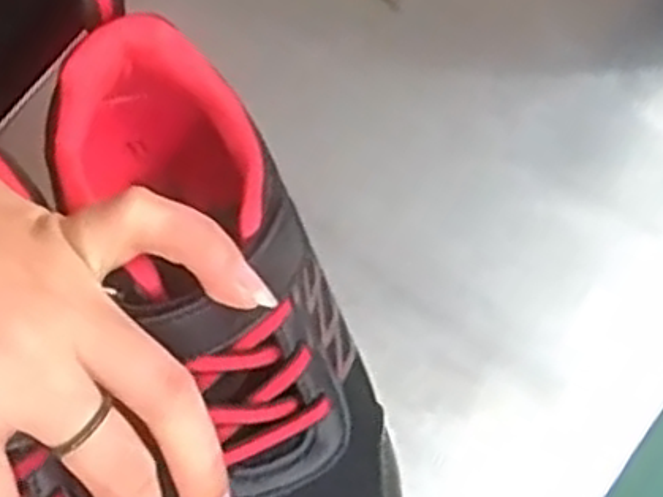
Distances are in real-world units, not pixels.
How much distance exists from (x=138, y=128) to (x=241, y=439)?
0.116 meters

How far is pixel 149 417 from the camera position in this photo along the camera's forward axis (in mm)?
245

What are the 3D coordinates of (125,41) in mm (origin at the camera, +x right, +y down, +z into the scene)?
(-60, -59, 290)

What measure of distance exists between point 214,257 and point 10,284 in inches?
1.98

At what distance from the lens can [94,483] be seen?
0.242m

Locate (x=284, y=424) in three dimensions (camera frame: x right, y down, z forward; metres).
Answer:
(-0.014, 0.050, 0.282)

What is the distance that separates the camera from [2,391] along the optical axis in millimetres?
226

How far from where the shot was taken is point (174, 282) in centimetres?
26.5

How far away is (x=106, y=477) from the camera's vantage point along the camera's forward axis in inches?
9.45

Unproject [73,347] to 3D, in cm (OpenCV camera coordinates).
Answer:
(-6.3, 2.4, 23.8)

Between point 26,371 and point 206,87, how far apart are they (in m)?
0.113

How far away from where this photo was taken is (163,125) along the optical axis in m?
0.332

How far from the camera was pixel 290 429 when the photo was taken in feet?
0.925

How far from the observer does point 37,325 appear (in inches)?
9.15

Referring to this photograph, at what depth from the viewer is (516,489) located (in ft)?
1.105
